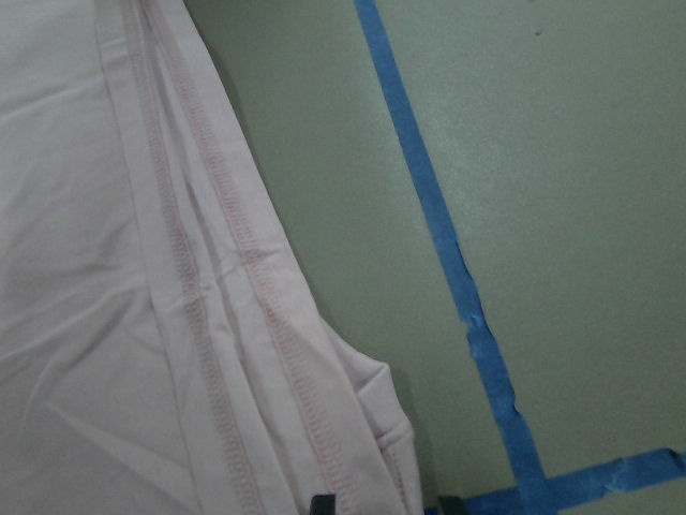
Point column 200, row 201 is at a depth of 21 centimeters.
Point column 419, row 64 is at a depth of 23 centimeters.
Point column 456, row 187 is at a depth of 21 centimeters.
Point column 403, row 424 is at a depth of 17 centimeters.
Point column 133, row 373 is at a depth of 18 centimeters.
Point column 315, row 94 is at a depth of 23 centimeters.
Measured point to point, point column 315, row 94 and point column 200, row 201 are 7 centimeters apart.
